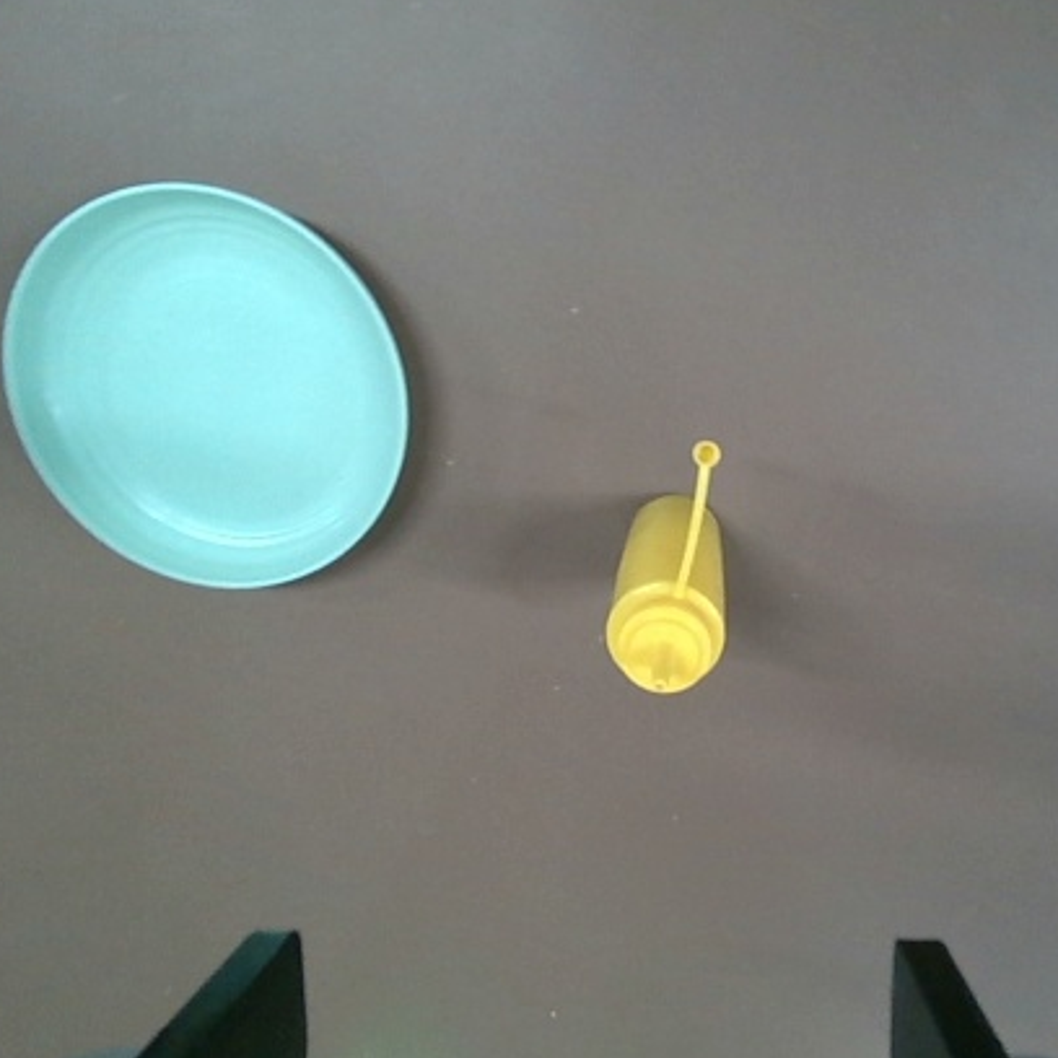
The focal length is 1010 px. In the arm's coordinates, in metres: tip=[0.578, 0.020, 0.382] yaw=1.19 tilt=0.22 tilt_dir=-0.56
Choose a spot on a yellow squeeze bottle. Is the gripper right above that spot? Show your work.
Yellow squeeze bottle: at (670, 584)
Where the gripper would land: (674, 471)
Gap right in the picture ≈ 0.003 m
Gap up in the picture ≈ -0.017 m
Picture right, in the arm's axes = (cos(yaw), sin(yaw)) = (cos(1.19), sin(1.19)) = (0.372, 0.928)
Picture up, in the arm's axes = (-sin(yaw), cos(yaw)) = (-0.928, 0.372)
Move = gap right * picture right + gap up * picture up = 0.003 * (0.372, 0.928) + (-0.017) * (-0.928, 0.372) = (0.017, -0.004) m
New position = tip + move = (0.578, 0.020) + (0.017, -0.004) = (0.595, 0.016) m
Length of the move = sqrt(0.017^2 + (-0.004)^2) = 0.017 m
Lined up (within 0.02 m)? 0.017 < 0.02, so yes
